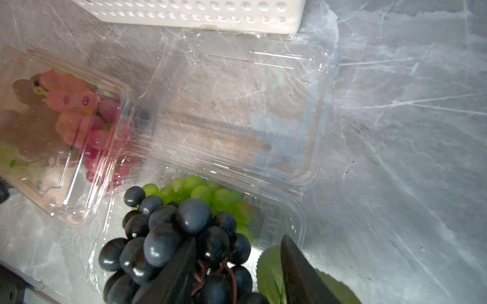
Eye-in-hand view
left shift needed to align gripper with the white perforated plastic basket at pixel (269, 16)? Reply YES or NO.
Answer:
NO.
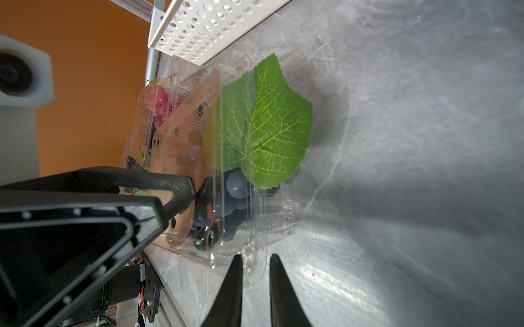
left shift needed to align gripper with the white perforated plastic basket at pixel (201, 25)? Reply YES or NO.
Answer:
YES.
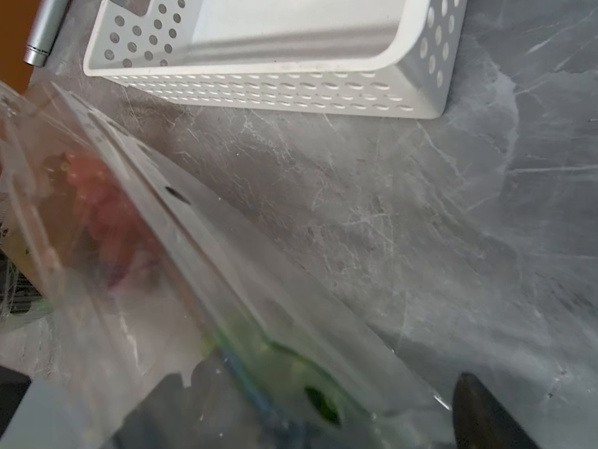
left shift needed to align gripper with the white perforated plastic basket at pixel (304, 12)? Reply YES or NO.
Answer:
YES.
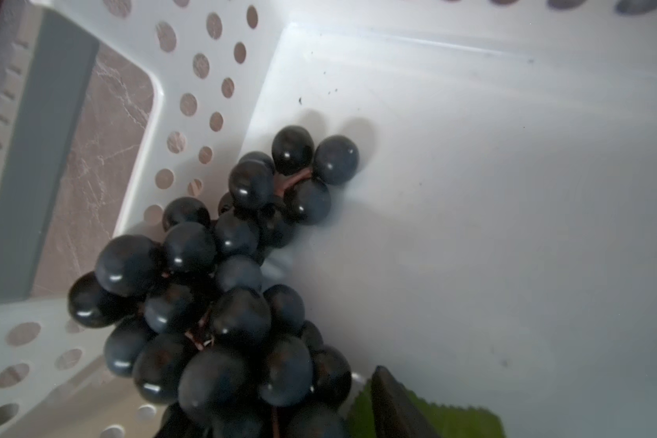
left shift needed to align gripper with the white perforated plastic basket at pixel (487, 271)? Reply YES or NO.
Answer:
NO.
